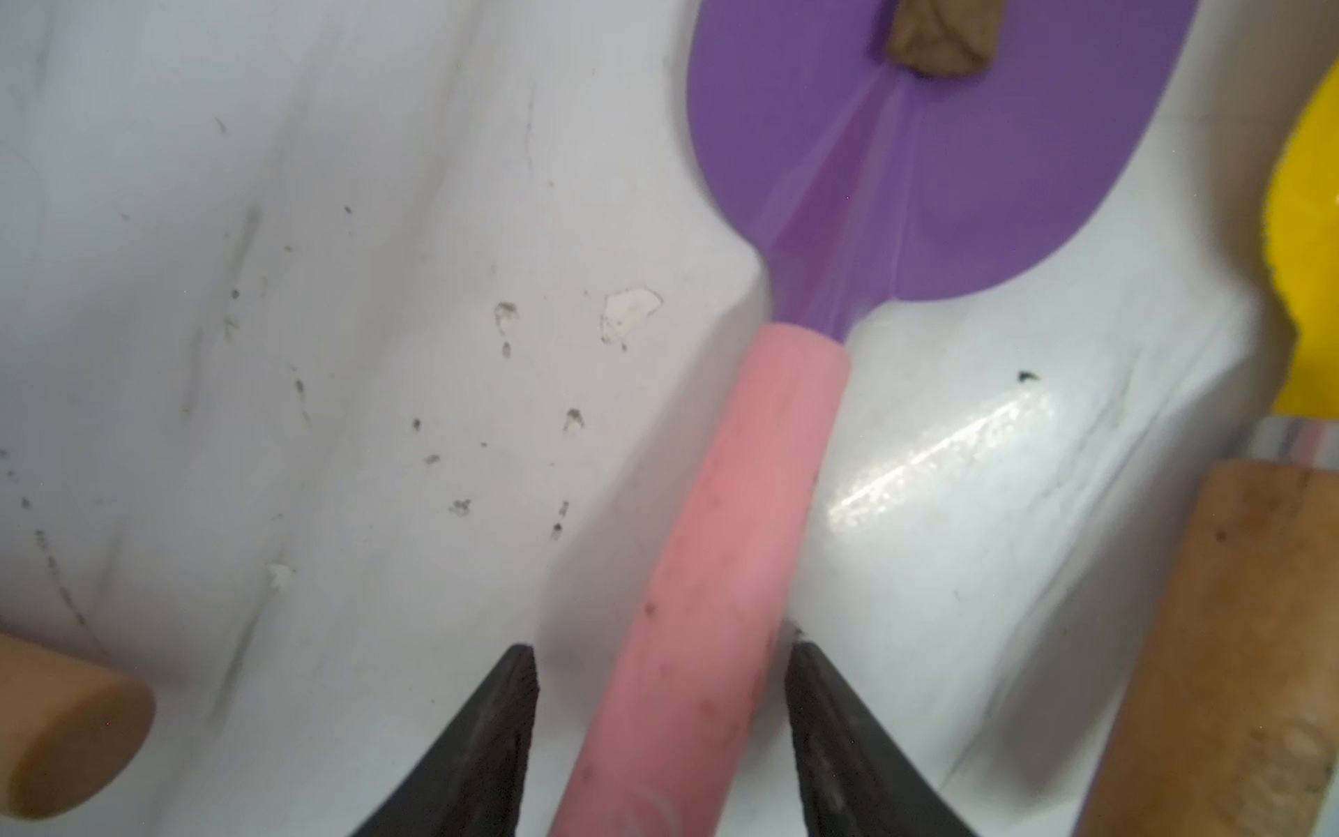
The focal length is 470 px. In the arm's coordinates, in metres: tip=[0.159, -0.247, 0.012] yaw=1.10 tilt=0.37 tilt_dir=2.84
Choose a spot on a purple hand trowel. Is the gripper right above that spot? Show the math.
Purple hand trowel: at (899, 184)
Going straight down, the gripper lands at: (663, 674)
Gap right in the picture ≈ 0.041 m
Gap up in the picture ≈ 0.088 m
Picture right, in the arm's axes = (cos(yaw), sin(yaw)) = (cos(1.10), sin(1.10)) = (0.454, 0.891)
Picture up, in the arm's axes = (-sin(yaw), cos(yaw)) = (-0.891, 0.454)
Move = gap right * picture right + gap up * picture up = 0.041 * (0.454, 0.891) + 0.088 * (-0.891, 0.454) = (-0.060, 0.076) m
Goal = tip + move = (0.159, -0.247) + (-0.060, 0.076) = (0.099, -0.171) m
Distance to move = sqrt((-0.060)^2 + 0.076^2) = 0.097 m
Lined up (within 0.02 m)? 0.097 >= 0.02, so no
